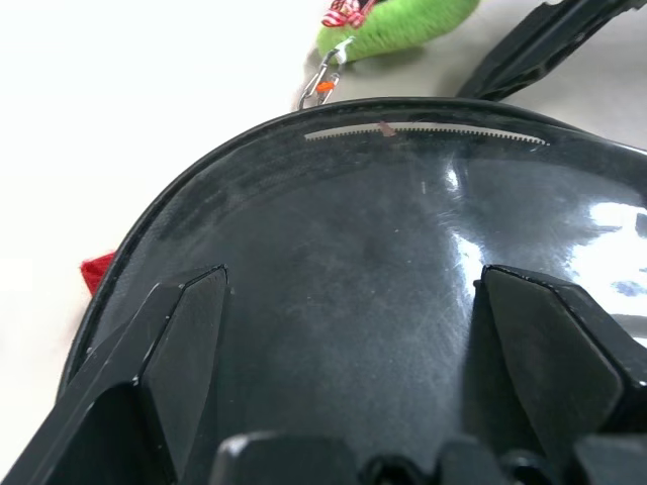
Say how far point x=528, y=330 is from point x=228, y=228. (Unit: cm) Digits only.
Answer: 8.3
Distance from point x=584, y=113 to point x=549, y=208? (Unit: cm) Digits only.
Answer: 7.7
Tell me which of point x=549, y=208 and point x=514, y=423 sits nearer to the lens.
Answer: point x=514, y=423
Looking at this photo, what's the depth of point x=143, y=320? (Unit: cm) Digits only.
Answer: 6.7
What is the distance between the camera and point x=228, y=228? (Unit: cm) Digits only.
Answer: 11.9
